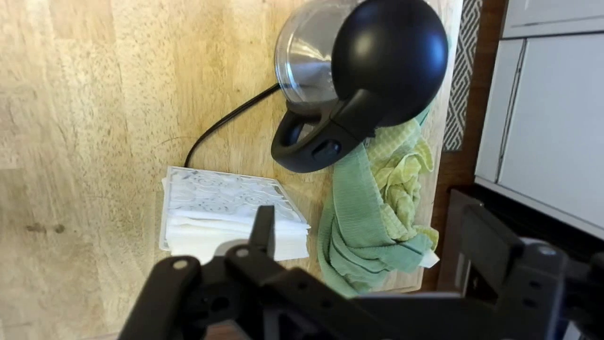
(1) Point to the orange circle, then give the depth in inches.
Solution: no orange circle in view
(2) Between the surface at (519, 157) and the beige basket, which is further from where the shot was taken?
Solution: not in this picture
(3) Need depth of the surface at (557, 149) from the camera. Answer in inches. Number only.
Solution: 51.8
